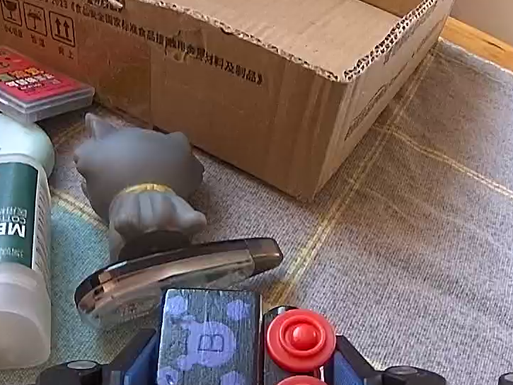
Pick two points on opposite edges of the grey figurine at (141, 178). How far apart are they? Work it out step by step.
Physical size ≈ 5.4 cm
Opposite edges: (84, 192), (201, 164)
Size in pixels = √((201 − 84)² + (192 − 164)²) = 120 px
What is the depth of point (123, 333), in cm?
20.9
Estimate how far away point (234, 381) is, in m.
0.12
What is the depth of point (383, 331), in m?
0.23
